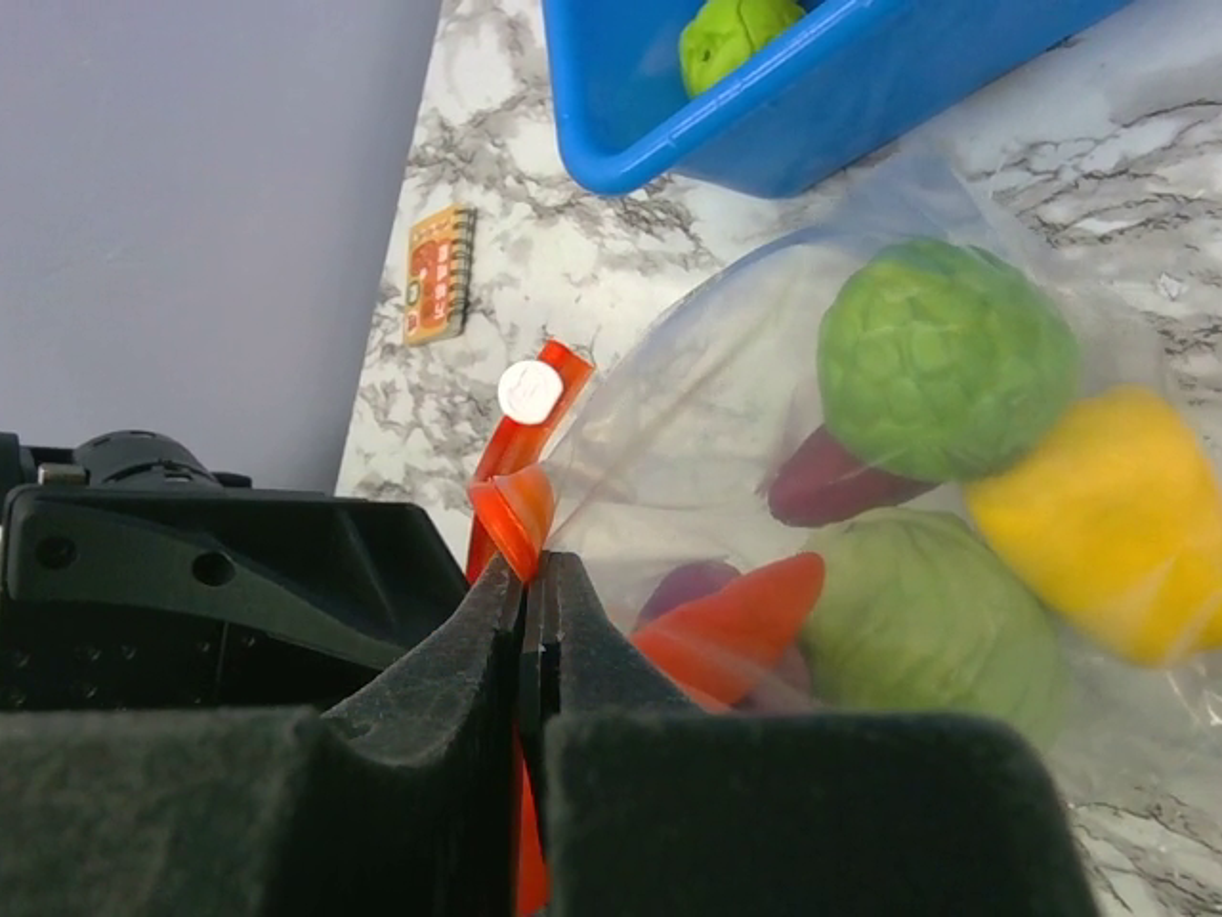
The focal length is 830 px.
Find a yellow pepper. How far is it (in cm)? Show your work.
Position in the image: (1106, 520)
Edges: (1049, 433), (1213, 649)
Apparent size = √((1213 − 1049)² + (649 − 433)²) = 271 px
Physical size ≈ 8.3 cm
Distance from the camera = focal length × physical size ÷ apparent size = 830 × 8.3 ÷ 271 = 25.4 cm
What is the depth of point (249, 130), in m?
0.692
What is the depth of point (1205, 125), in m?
0.308
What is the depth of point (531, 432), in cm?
19.3
